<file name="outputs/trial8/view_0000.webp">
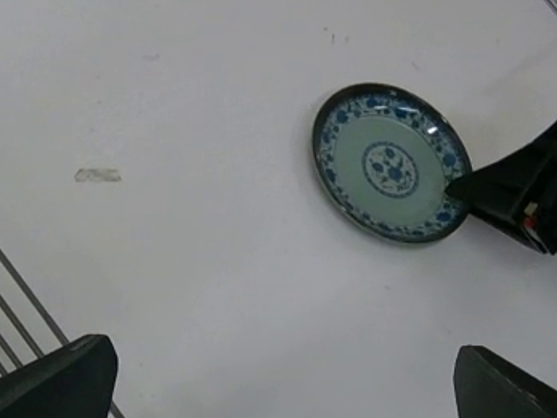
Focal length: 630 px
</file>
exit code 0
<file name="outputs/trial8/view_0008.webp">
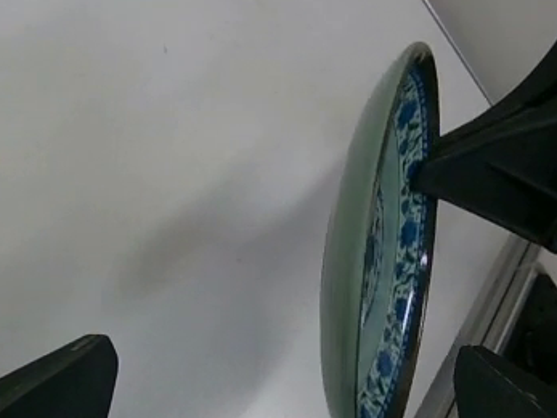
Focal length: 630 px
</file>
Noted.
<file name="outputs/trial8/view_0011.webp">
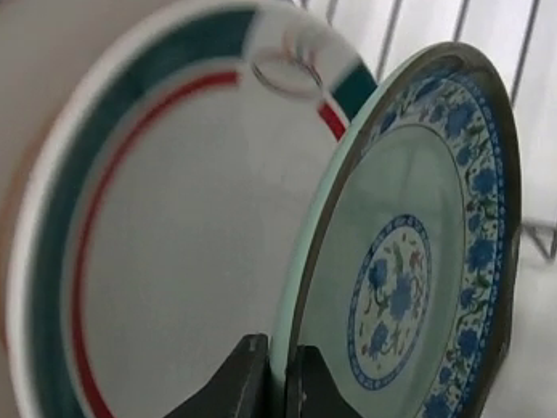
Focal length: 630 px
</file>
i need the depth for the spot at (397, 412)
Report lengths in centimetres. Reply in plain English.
From where the picture was taken, the spot at (397, 412) is about 19.0 centimeters away.

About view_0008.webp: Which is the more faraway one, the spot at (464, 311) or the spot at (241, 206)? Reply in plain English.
Of the spot at (464, 311) and the spot at (241, 206), the more distant from the viewpoint is the spot at (464, 311).

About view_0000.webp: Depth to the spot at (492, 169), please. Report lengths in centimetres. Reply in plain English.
The camera depth at the spot at (492, 169) is 50.6 centimeters.

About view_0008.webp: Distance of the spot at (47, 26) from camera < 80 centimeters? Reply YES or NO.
YES.

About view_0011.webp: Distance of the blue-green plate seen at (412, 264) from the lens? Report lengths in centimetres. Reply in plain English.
The distance between the lens and the blue-green plate seen at (412, 264) is 18.7 centimeters.

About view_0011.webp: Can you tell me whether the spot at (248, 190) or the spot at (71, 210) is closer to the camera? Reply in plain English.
Between the spot at (248, 190) and the spot at (71, 210), the one closer to the camera is the spot at (71, 210).

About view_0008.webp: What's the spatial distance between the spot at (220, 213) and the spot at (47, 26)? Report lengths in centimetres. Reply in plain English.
The spot at (220, 213) and the spot at (47, 26) sit about 16.1 centimeters from each other.

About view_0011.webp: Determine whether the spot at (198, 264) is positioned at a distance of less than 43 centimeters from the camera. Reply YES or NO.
YES.

